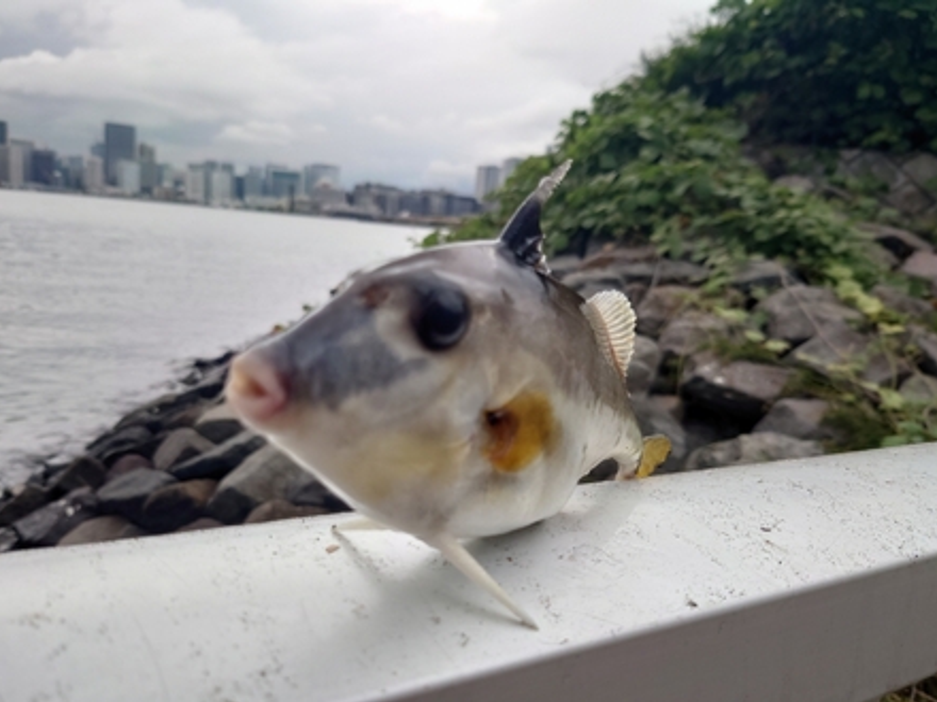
Camera-to-rock at [752, 449] range (m)? Number only. Answer: 3.14
